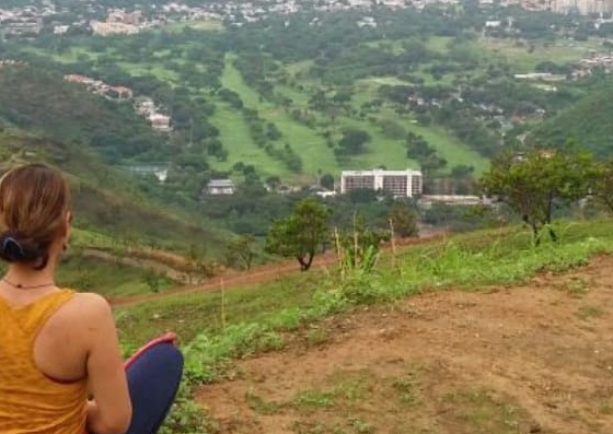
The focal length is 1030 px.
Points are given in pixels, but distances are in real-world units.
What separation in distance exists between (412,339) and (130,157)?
65547 mm

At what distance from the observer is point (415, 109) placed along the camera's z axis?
259ft

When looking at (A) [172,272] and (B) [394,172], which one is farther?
(B) [394,172]

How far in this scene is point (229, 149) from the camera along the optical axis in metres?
70.2

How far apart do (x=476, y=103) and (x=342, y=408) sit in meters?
75.3

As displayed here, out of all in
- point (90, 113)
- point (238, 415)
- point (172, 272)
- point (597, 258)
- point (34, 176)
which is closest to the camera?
point (34, 176)

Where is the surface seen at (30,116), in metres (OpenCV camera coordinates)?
(-18.98, -6.89, 71.79)

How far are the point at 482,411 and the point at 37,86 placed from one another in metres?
74.6

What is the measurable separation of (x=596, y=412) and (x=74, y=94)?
7566 cm

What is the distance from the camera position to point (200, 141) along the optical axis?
71973 mm

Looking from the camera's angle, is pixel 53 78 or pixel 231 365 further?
pixel 53 78

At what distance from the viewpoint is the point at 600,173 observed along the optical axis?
643 inches

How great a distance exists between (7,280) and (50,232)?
0.23m

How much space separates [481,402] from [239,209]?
49.7 meters

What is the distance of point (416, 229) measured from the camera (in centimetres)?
2677

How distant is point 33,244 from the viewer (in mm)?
3012

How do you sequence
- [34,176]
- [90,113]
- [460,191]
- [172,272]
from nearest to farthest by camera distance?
1. [34,176]
2. [172,272]
3. [460,191]
4. [90,113]

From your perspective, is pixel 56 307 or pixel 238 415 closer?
pixel 56 307

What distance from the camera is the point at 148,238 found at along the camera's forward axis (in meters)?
40.3

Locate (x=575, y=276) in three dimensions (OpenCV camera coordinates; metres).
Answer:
(1.90, 0.42, 7.21)

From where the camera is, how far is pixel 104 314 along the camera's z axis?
10.2ft

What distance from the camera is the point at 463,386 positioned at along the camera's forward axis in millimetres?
5242

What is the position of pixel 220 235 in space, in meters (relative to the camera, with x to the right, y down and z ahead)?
(-3.81, 0.84, 45.81)
